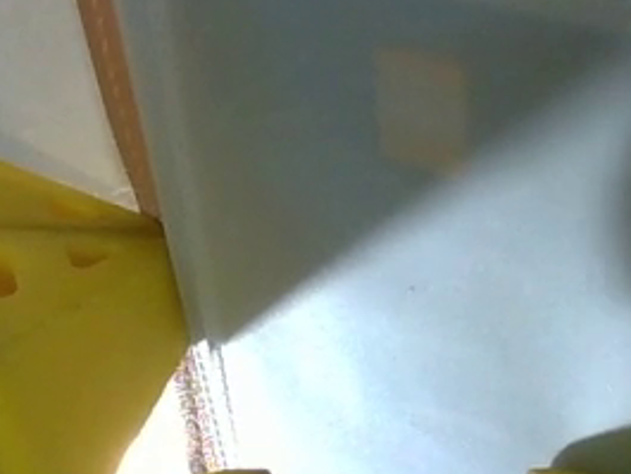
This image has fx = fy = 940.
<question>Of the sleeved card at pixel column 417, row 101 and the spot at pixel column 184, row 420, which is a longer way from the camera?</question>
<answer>The spot at pixel column 184, row 420, it's more distant.</answer>
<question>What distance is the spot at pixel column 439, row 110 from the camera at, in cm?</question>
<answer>7.9 cm or so.</answer>
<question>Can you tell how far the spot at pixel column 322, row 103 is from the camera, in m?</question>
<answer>The spot at pixel column 322, row 103 sits about 0.087 m away.</answer>
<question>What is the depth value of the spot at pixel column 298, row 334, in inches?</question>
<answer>Around 4.2 in.</answer>
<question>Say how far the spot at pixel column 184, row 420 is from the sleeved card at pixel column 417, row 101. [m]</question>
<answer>Close to 0.074 m.</answer>
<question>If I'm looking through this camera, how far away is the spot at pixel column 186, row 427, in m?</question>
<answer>0.138 m from the camera.</answer>
